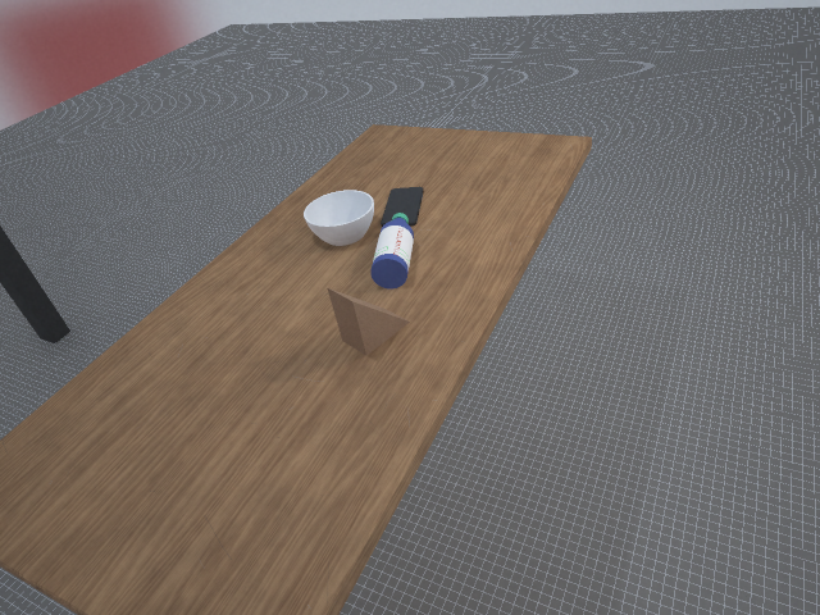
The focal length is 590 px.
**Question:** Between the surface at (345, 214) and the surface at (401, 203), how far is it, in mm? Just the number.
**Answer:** 114

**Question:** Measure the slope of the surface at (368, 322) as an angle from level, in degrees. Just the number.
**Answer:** 90

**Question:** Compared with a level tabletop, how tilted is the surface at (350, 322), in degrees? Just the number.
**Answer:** 90

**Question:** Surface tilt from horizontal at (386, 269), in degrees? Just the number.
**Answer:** 90

